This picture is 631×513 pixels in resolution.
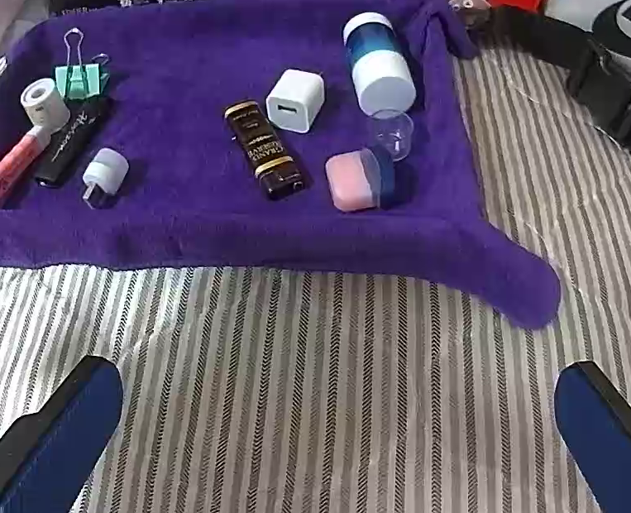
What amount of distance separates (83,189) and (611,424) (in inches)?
11.99

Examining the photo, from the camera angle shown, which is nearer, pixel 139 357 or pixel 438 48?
pixel 139 357

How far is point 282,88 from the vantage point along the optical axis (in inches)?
11.64

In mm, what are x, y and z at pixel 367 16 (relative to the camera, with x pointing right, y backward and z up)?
(35, -317, 163)

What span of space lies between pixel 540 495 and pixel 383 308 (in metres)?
0.12

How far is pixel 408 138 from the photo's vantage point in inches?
11.74

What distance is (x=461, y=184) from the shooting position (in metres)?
0.24

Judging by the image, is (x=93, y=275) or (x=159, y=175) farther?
(x=159, y=175)

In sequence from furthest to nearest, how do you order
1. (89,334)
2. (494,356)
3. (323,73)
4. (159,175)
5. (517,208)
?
(323,73) → (159,175) → (517,208) → (89,334) → (494,356)

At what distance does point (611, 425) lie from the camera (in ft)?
0.27

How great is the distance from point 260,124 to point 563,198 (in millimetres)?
190

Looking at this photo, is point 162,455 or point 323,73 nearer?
point 162,455

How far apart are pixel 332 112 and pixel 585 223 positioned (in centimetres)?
17.2

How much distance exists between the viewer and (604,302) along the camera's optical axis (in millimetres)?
240

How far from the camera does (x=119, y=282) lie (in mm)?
266

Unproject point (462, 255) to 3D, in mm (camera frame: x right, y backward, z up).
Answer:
(69, -232, 0)

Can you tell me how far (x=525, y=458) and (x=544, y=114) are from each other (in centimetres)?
23.0

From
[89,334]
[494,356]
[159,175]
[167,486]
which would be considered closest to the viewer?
[167,486]

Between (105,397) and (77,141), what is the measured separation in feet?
0.83

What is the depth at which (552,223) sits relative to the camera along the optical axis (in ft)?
0.88

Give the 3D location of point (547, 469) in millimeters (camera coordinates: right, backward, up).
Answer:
(103, -199, -99)

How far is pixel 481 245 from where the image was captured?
225mm

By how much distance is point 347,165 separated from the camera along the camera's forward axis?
0.27 m
